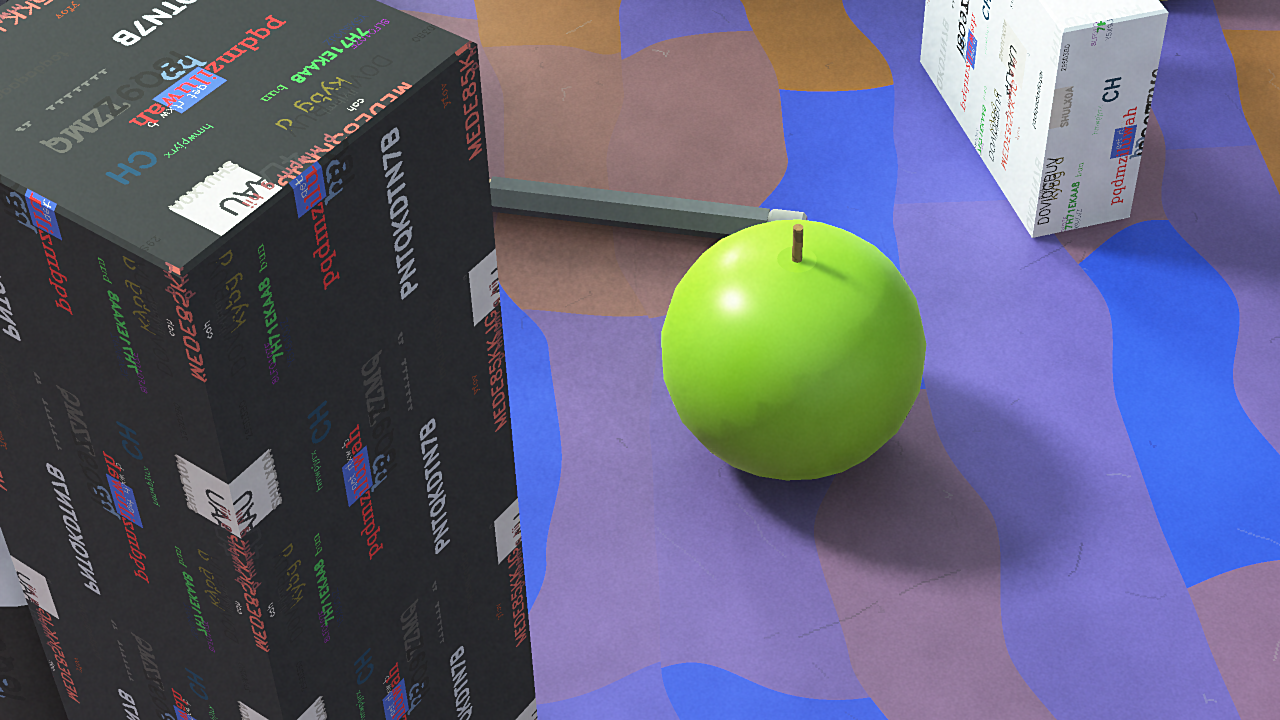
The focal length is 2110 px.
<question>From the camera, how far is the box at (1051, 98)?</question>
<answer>22.2 in</answer>
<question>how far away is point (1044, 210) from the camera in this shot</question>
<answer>23.3 in</answer>
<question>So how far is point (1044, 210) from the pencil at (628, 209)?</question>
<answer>4.6 in</answer>
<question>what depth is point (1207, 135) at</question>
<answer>24.8 in</answer>
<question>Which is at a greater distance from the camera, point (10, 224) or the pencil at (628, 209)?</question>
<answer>the pencil at (628, 209)</answer>
